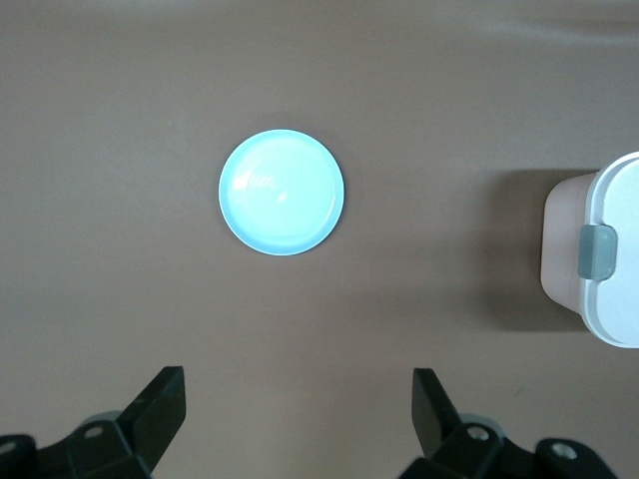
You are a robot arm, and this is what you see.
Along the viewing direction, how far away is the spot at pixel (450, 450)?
9.9 cm, roughly.
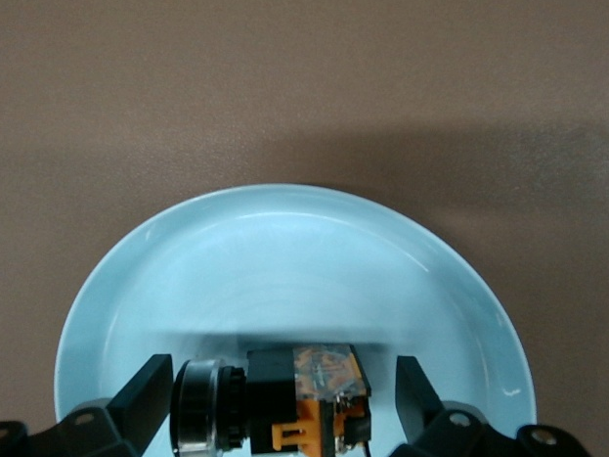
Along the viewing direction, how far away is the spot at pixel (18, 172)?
16.0 cm, roughly.
